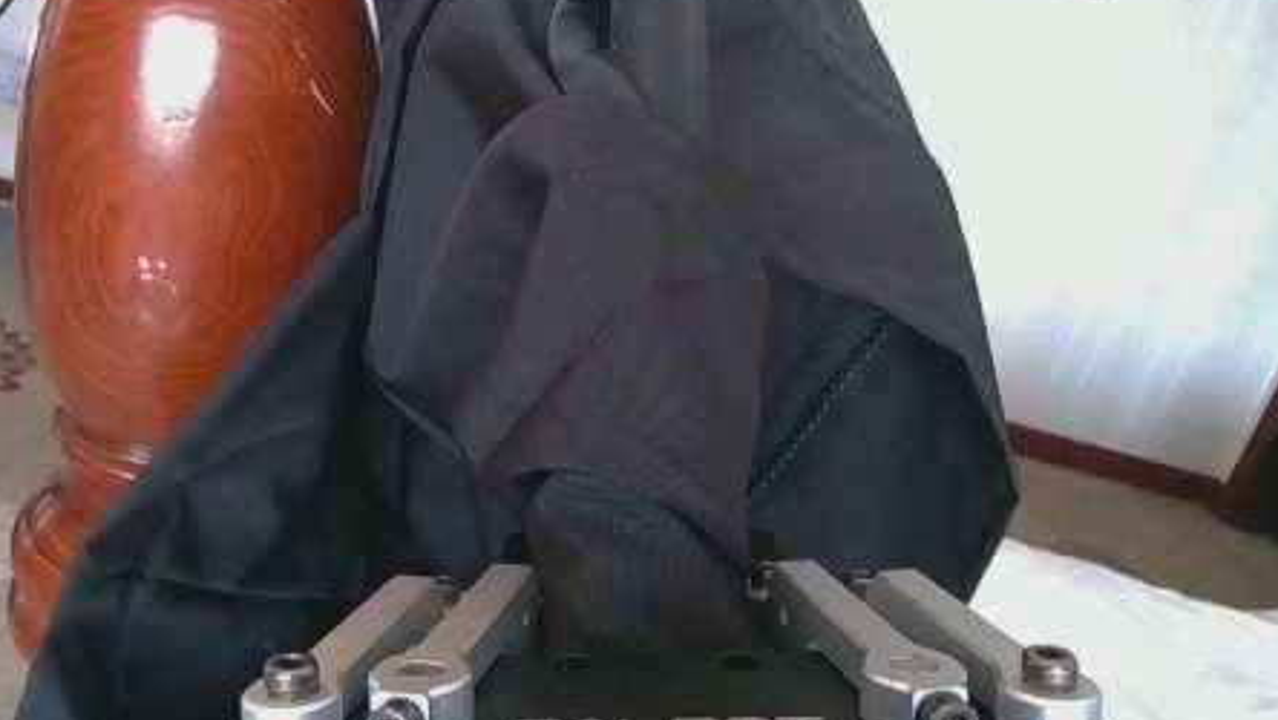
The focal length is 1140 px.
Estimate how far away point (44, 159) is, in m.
0.254
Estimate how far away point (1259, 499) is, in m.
3.516
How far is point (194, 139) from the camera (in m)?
0.247
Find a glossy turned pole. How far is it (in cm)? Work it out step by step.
Position in the image: (200, 99)
Endpoints: (27, 101), (365, 132)
Size in pixels = √((365 − 27)² + (132 − 101)²) = 339 px
Physical size ≈ 7.5 cm
Depth = focal length × physical size / size in pixels = 1140 × 7.5 / 339 = 25.2 cm
